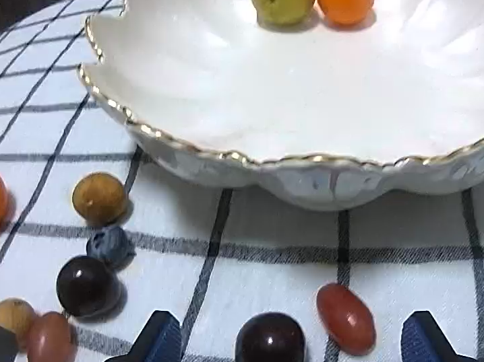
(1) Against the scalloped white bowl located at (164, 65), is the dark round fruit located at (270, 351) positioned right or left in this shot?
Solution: right
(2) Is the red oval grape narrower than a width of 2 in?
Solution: yes
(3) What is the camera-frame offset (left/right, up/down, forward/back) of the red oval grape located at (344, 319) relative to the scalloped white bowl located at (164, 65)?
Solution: 4 in to the right; 5 in down; 4 in back
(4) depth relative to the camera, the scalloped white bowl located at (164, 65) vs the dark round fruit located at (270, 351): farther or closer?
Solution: farther
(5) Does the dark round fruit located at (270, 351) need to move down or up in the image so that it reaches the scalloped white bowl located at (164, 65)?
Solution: up
